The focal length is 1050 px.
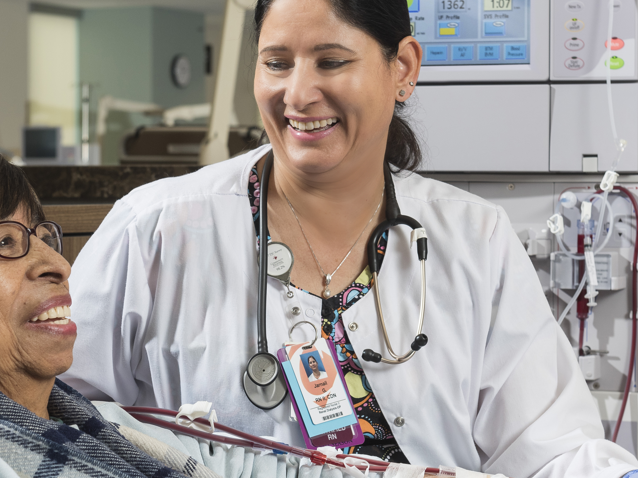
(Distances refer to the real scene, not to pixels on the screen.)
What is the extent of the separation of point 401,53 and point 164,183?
0.43 metres

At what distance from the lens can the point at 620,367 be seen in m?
1.95

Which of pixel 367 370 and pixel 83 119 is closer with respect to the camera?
pixel 367 370

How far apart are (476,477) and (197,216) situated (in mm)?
585

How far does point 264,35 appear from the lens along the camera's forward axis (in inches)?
62.3

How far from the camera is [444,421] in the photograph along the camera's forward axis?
5.22ft

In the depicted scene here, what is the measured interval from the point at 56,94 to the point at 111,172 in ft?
36.1

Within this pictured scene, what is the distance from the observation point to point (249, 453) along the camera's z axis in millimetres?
1419

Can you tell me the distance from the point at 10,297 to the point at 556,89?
1.14 metres

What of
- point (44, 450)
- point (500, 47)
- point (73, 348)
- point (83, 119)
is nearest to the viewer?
point (44, 450)

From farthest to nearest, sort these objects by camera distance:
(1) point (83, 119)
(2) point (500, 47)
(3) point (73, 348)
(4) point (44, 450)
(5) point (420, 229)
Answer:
(1) point (83, 119) → (2) point (500, 47) → (5) point (420, 229) → (3) point (73, 348) → (4) point (44, 450)

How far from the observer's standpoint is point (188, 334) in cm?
159

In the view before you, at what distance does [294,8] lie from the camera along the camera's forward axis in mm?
1540

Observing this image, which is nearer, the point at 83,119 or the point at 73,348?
the point at 73,348

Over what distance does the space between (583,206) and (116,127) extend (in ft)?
36.9

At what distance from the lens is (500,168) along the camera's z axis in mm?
1932

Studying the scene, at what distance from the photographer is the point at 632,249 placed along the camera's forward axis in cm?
193

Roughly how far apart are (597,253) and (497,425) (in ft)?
1.54

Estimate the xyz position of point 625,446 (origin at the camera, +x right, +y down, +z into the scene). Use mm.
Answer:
(552, 375, 1914)

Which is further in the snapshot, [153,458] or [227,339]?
[227,339]

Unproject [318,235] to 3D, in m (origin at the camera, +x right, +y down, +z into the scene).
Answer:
(0.00, -0.01, 1.65)

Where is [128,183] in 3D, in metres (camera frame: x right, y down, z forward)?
(-0.50, -0.15, 2.74)

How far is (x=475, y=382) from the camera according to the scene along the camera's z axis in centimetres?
161
